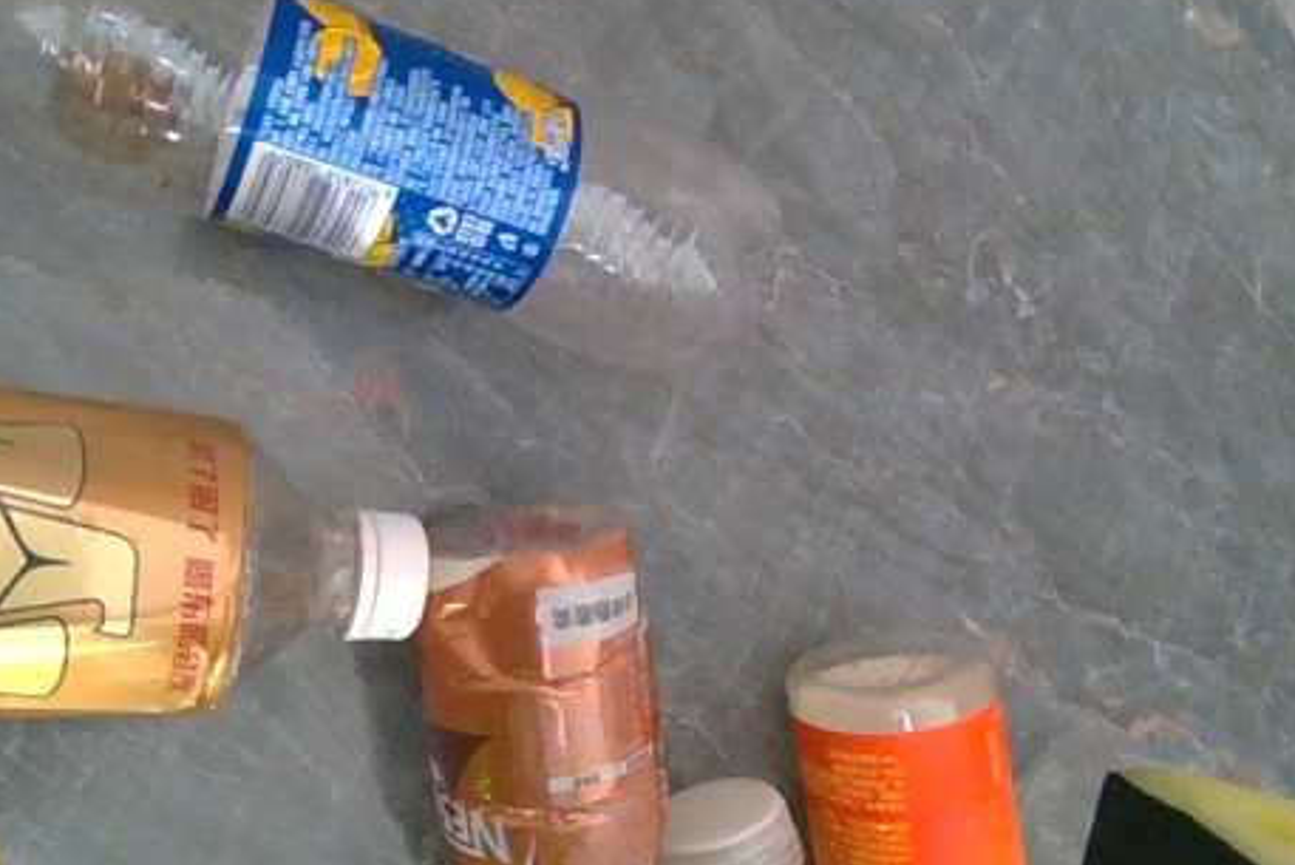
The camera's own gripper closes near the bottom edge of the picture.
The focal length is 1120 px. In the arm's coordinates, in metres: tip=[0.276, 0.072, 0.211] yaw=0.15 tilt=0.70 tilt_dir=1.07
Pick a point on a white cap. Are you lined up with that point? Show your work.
White cap: pixel (395, 543)
Spot straight below the gripper: (218, 654)
Error right in the picture ≈ 0.043 m
Error up in the picture ≈ 0.021 m
Picture right, in the arm's axes = (cos(yaw), sin(yaw)) = (cos(0.15), sin(0.15)) = (0.989, 0.149)
Picture up, in the arm's axes = (-sin(yaw), cos(yaw)) = (-0.149, 0.989)
Move = error right × picture right + error up × picture up = 0.043 × (0.989, 0.149) + 0.021 × (-0.149, 0.989) = (0.039, 0.027) m
Target = tip + move = (0.276, 0.072) + (0.039, 0.027) = (0.315, 0.099) m
Distance to move = √(0.039² + 0.027²) = 0.047 m
Lined up (within 0.02 m)? 0.047 ≥ 0.02, so no
